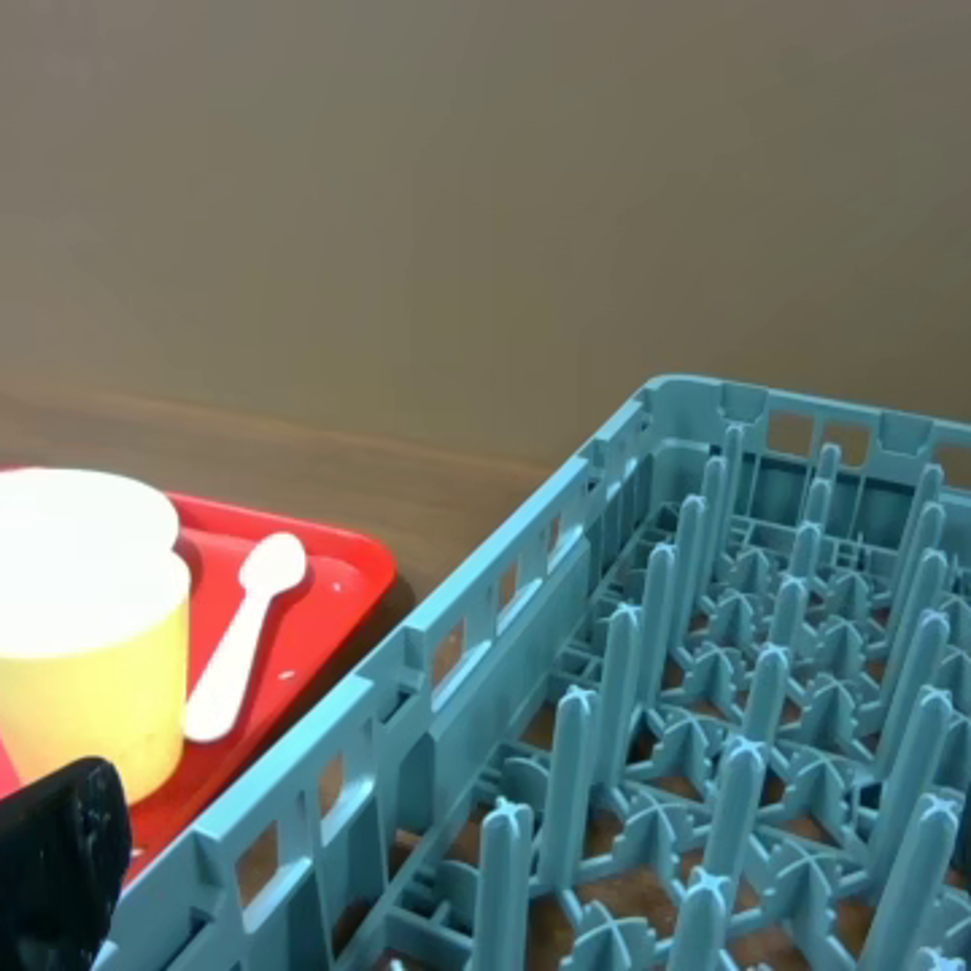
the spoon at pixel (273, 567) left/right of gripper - left
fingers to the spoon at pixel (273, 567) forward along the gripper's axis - 13.4 in
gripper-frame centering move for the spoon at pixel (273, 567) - left: 5.9 in / down: 6.6 in
